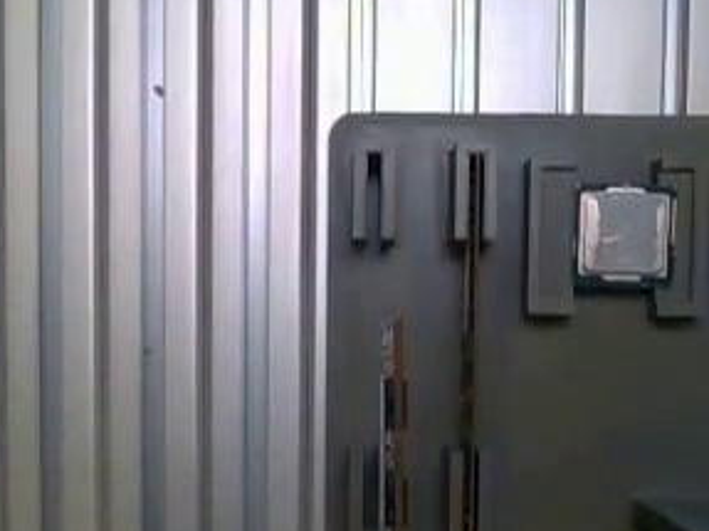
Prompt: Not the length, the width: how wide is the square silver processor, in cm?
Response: Around 3.4cm

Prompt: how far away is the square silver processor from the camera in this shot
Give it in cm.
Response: Around 35.0cm

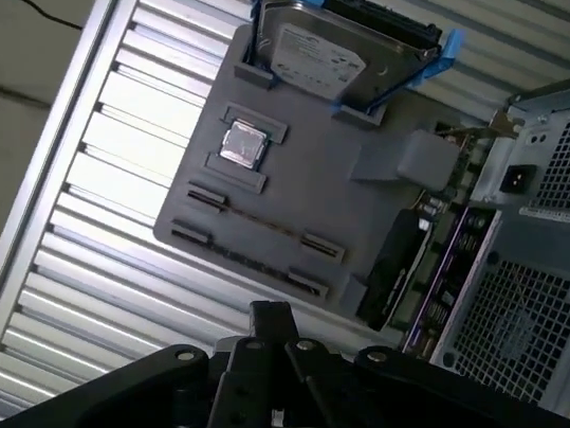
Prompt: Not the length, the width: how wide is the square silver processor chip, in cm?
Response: Around 3.5cm

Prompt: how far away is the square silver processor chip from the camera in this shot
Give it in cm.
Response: Around 35.8cm

